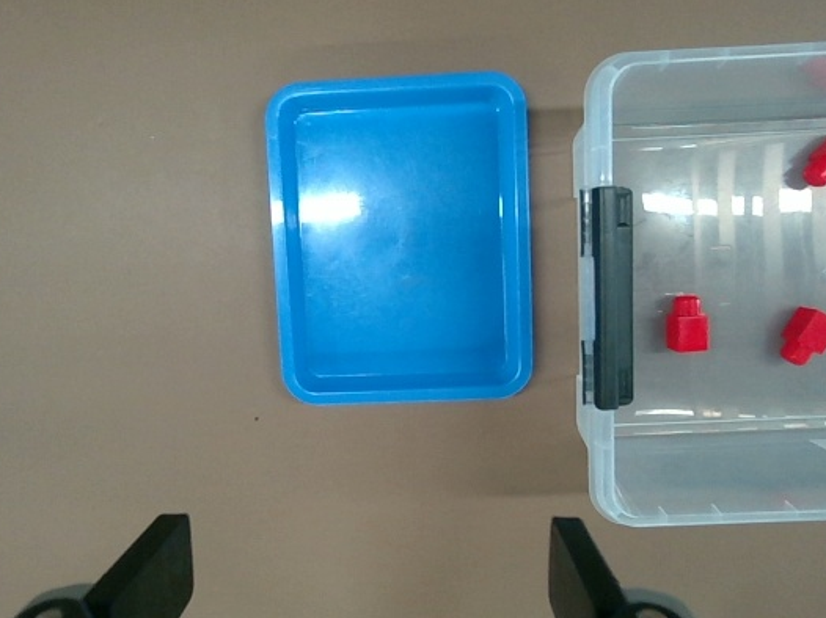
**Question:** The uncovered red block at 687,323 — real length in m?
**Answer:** 0.060 meters

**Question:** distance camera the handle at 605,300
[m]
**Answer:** 0.483 meters

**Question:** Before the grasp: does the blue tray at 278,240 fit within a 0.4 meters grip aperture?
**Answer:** Yes

